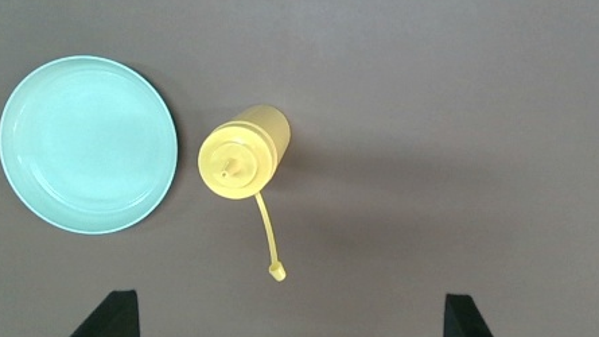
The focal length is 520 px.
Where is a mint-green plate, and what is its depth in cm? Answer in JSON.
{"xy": [86, 134], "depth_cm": 58.5}
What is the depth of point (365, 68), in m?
0.580
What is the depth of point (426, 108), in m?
0.584
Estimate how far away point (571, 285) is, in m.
0.606
